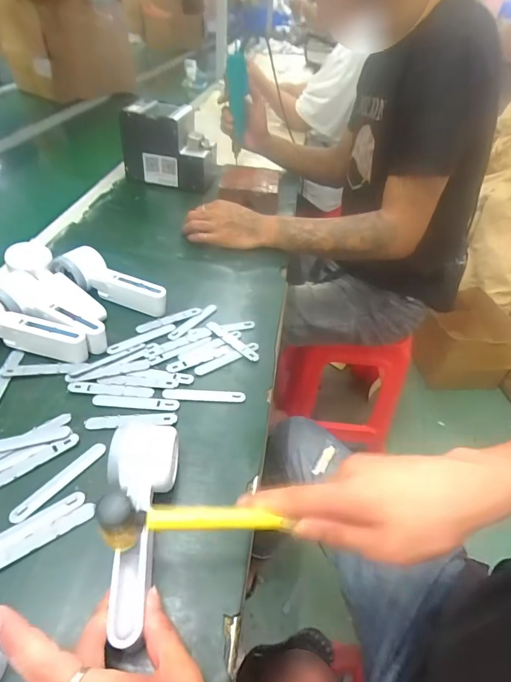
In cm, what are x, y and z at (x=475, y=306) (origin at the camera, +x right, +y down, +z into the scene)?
(94.1, -14.7, 165.0)

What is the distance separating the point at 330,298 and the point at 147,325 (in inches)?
17.52

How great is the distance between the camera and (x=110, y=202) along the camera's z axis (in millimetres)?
786

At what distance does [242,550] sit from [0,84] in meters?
1.837

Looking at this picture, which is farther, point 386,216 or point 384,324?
point 384,324

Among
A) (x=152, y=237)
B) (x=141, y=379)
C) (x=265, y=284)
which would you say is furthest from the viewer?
(x=152, y=237)

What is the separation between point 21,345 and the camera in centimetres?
46.5

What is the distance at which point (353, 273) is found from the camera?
35.13 inches

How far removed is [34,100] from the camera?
1361mm

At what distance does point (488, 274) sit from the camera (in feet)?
5.603

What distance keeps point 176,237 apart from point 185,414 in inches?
16.17

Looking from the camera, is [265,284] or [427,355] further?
[427,355]

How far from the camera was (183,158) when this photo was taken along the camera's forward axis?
0.813 meters

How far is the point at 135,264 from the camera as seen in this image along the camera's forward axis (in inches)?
24.61

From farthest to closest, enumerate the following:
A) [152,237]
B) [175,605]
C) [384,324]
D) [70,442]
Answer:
[384,324] > [152,237] > [70,442] > [175,605]

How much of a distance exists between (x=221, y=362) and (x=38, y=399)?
0.691 ft

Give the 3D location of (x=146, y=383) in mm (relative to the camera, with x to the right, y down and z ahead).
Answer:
(-128, 50, 455)

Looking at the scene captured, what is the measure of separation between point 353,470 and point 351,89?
133.7 cm

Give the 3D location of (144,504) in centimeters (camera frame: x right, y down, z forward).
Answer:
(-9.4, 13.9, 32.7)

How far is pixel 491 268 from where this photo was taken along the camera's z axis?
171.2 cm

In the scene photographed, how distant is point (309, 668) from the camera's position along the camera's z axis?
68.7 cm

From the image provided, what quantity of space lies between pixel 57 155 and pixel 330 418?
4.588 ft

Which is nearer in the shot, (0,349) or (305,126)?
(0,349)
